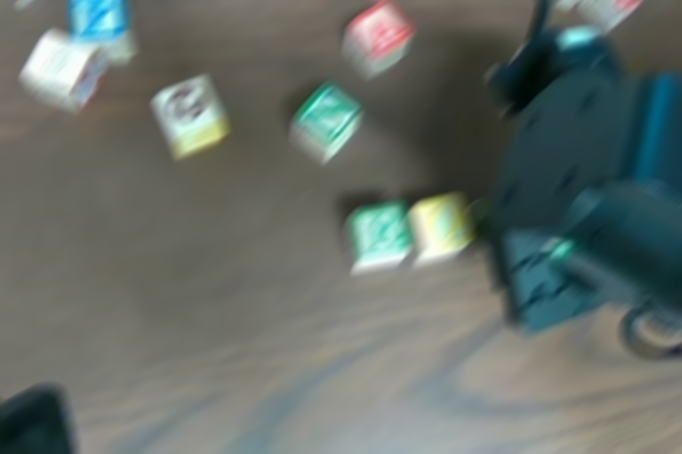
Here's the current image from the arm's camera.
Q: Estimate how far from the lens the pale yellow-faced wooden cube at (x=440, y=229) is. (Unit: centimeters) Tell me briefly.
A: Its depth is about 40.1 centimeters.
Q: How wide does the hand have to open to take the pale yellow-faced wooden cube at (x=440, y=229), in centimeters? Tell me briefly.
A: The pale yellow-faced wooden cube at (x=440, y=229): about 3.3 centimeters.
